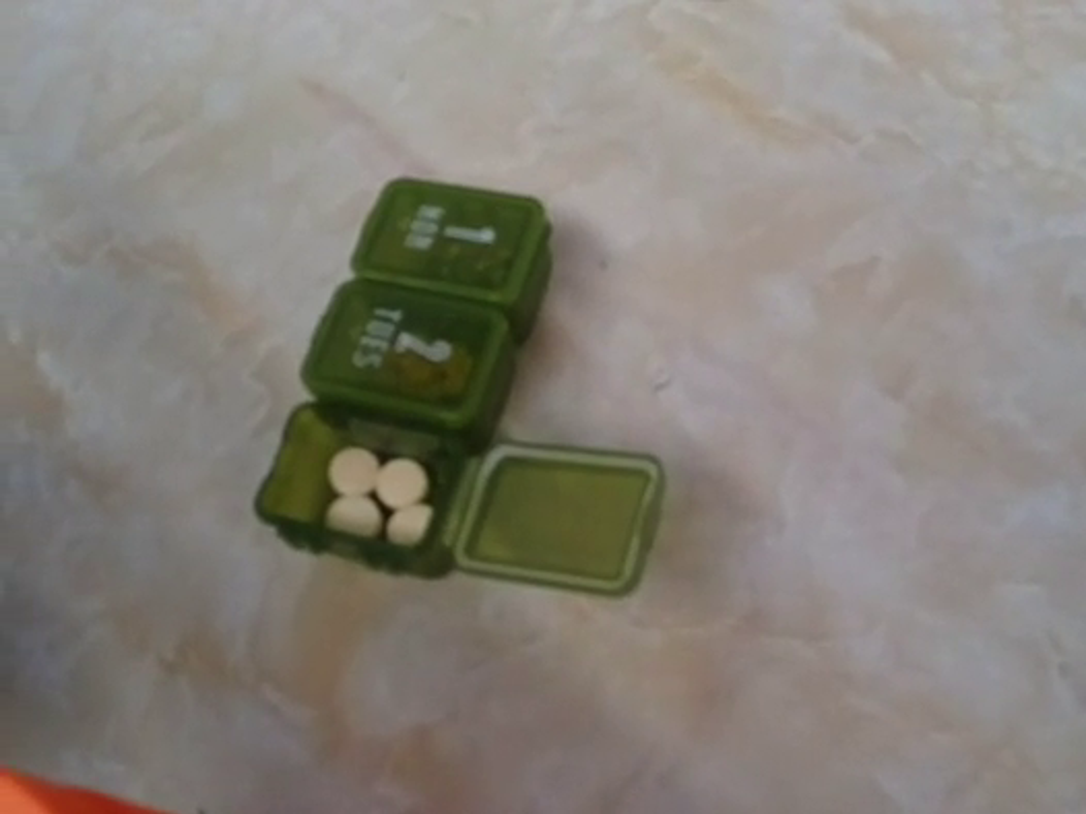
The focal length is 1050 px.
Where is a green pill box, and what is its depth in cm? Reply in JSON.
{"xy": [461, 242], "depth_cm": 22.8}
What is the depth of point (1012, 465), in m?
0.231
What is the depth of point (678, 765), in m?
0.207
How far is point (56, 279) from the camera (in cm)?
25.9
